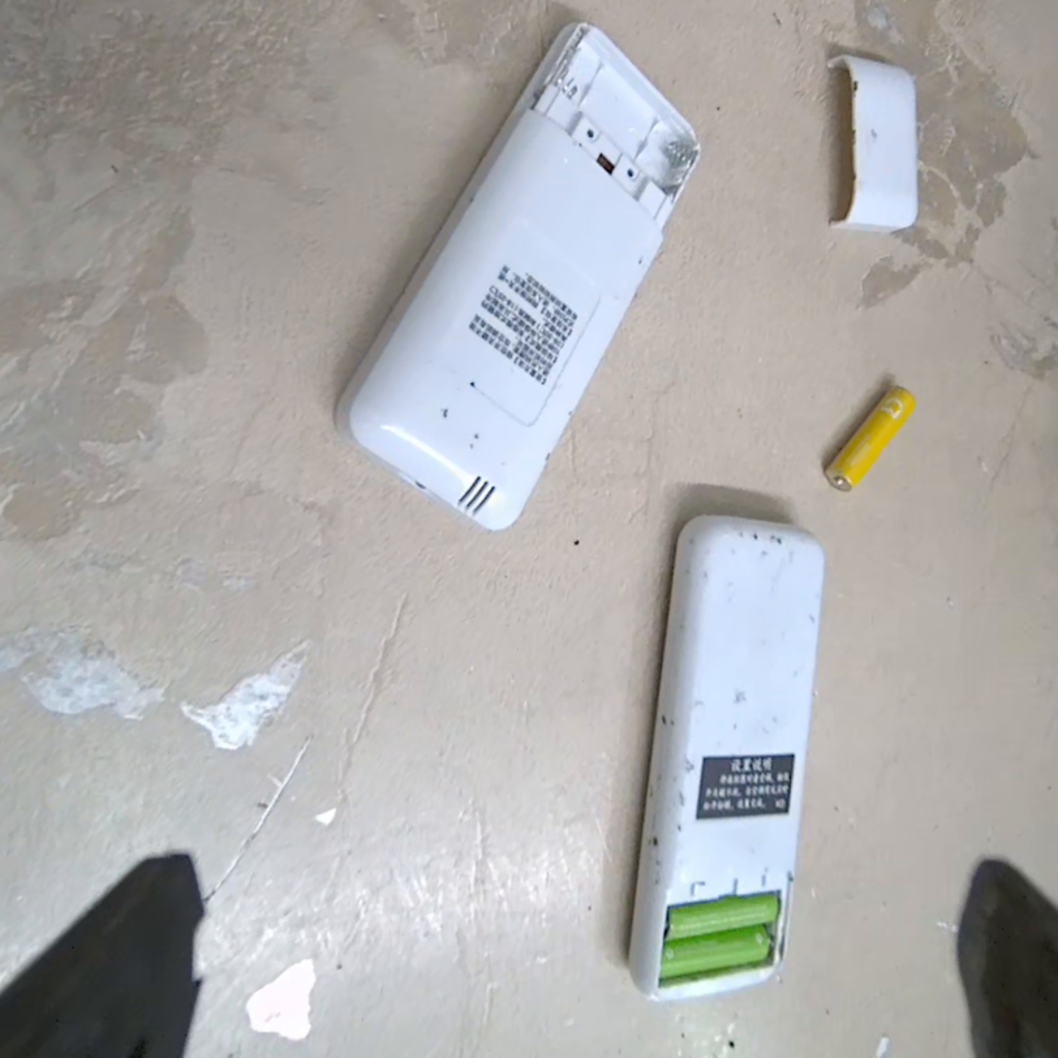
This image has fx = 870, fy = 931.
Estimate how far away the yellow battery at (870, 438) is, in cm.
31.6
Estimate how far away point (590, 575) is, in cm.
25.8
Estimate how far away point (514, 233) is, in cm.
22.6
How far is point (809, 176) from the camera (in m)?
0.301
